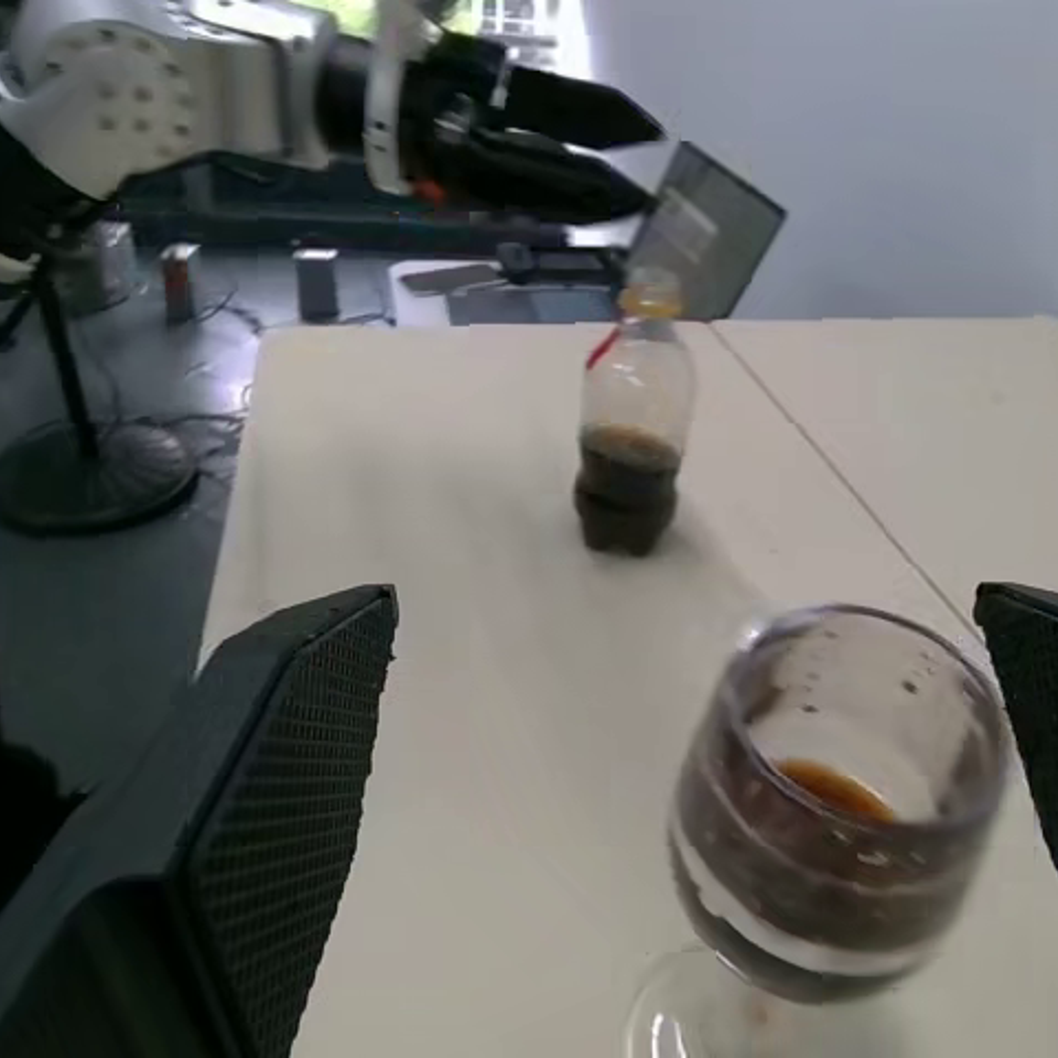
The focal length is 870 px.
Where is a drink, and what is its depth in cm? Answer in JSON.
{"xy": [627, 497], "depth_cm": 46.1}
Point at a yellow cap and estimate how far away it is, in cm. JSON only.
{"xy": [651, 307], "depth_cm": 43.1}
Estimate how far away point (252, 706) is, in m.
0.068
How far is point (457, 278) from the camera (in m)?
0.998
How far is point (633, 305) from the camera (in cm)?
43.2
